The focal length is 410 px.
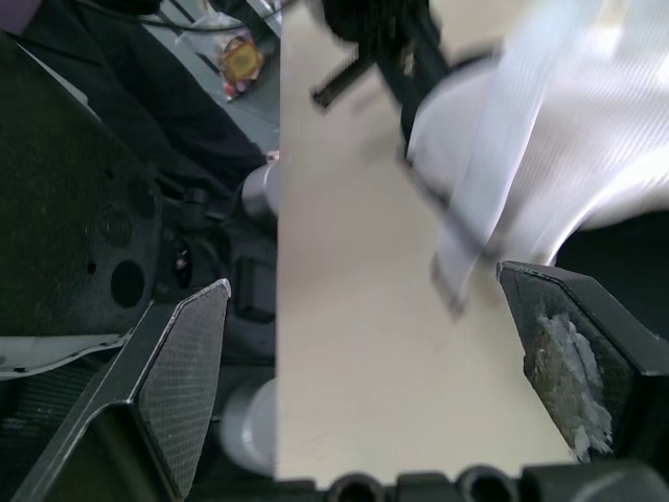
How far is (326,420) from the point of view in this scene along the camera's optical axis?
0.212m

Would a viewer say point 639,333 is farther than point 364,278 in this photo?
No

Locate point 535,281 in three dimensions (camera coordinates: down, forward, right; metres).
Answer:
(0.005, 0.086, 0.043)

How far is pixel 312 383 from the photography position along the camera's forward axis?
0.731 ft

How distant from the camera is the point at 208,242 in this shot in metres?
0.378

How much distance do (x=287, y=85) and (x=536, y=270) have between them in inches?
11.15

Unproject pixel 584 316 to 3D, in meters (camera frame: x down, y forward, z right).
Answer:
(0.010, 0.070, 0.043)

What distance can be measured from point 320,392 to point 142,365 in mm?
164

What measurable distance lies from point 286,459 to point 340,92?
0.664 ft

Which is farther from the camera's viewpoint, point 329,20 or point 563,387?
point 329,20

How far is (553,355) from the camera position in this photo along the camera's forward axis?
79 millimetres

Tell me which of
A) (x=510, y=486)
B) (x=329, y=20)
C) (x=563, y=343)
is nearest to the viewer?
(x=510, y=486)

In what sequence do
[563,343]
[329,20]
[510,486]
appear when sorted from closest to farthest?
1. [510,486]
2. [563,343]
3. [329,20]

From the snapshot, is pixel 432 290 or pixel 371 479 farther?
pixel 432 290

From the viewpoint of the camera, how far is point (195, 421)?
0.079m

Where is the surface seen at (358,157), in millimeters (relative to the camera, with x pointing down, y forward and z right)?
(-65, 263, 14)

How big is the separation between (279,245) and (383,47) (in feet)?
0.441

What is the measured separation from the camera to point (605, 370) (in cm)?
6.5

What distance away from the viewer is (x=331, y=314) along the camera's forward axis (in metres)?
0.232

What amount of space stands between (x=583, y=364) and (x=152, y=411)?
0.239 ft

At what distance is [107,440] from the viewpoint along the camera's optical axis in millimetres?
60

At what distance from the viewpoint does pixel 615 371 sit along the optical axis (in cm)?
6.3
